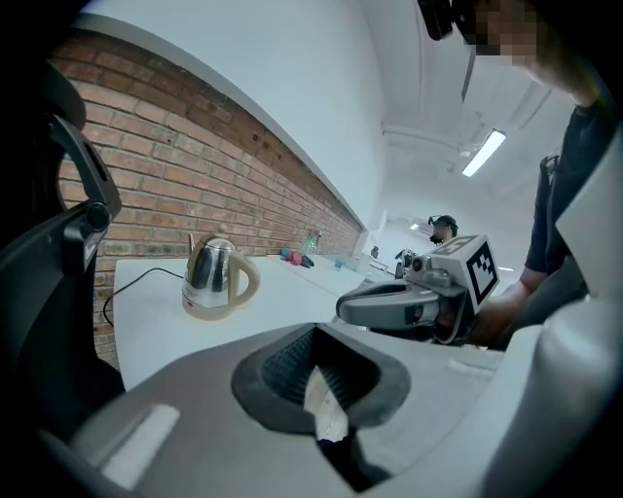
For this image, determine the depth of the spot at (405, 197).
Approximately 122.2in
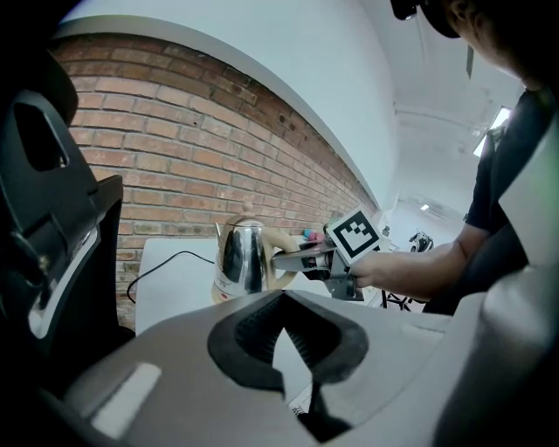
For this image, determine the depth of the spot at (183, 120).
Approximately 12.3in
